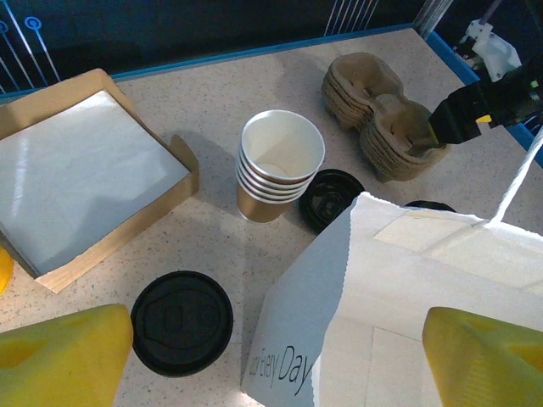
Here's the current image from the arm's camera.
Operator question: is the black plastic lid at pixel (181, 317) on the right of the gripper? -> no
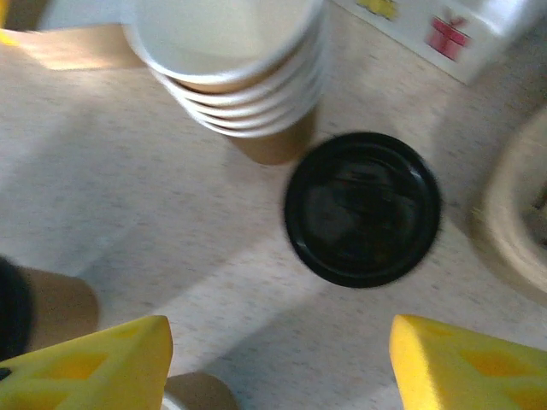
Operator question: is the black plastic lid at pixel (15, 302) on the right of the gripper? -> no
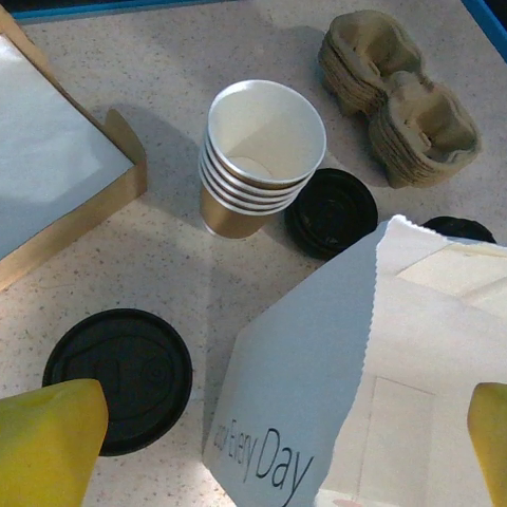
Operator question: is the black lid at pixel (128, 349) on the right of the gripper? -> no
